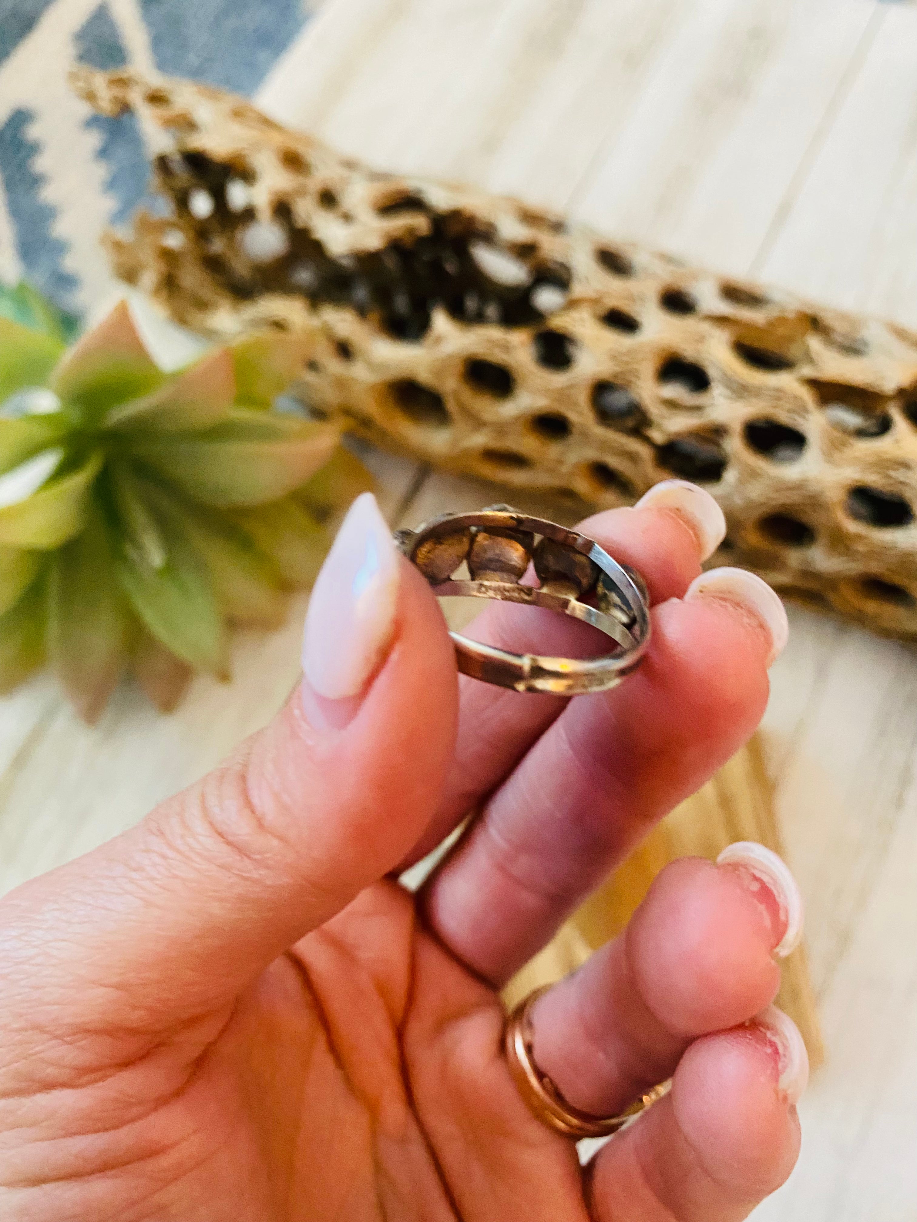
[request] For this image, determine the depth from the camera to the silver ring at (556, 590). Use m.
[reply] 0.110 m.
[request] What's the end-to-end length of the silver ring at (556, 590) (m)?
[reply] 0.020 m.
